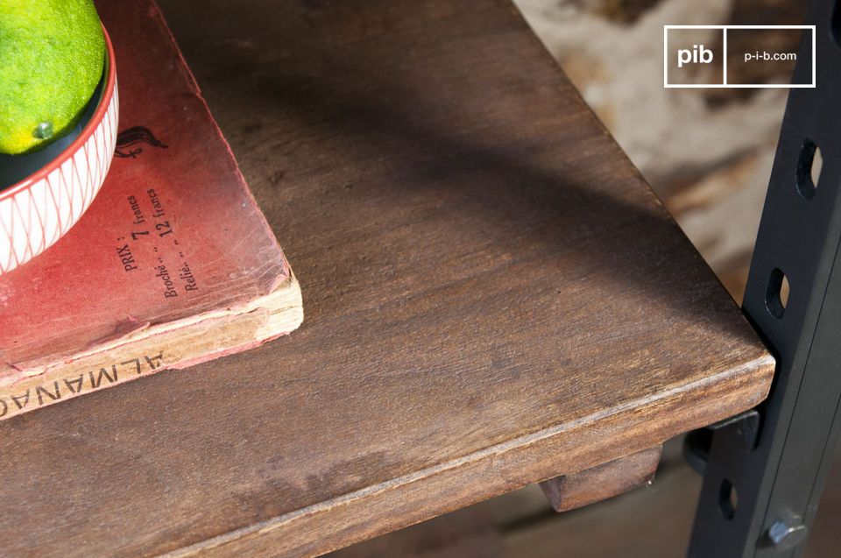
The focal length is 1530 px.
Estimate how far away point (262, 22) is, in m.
0.81
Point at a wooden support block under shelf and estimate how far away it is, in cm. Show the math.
Pixel: (602, 480)
Edge pixels: (548, 499), (659, 461)
Apparent size = √((659 - 548)² + (499 - 461)²) = 117 px
Real size ≈ 5.3 cm
Depth = focal length · real size / apparent size = 1530 · 5.3 / 117 = 69.3 cm
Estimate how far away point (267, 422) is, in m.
0.63
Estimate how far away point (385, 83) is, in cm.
77.7
